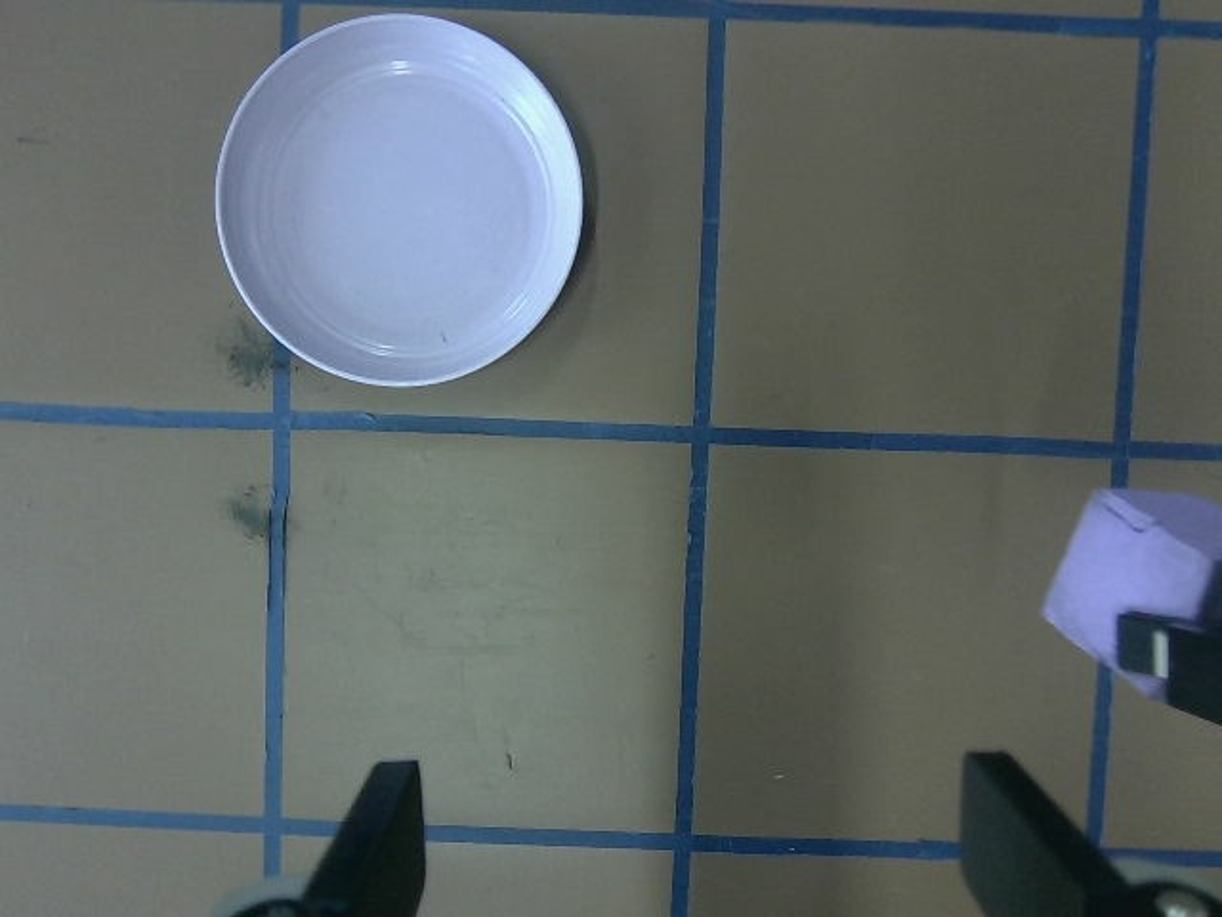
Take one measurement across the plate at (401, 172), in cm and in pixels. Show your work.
Actual size: about 19.7 cm
Opposite edges: (216, 199), (581, 199)
Size in pixels = 581 - 216 = 365 px
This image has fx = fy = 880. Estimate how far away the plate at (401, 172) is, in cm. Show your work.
Depth = focal length * actual size / size in pixels = 880 * 19.7 / 365 = 47.5 cm
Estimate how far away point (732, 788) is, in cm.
51.1
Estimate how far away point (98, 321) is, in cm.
50.2
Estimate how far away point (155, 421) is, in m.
0.50
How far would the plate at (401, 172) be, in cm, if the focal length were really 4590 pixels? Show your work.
Depth = focal length * actual size / size in pixels = 4590 * 19.7 / 365 = 247.7 cm
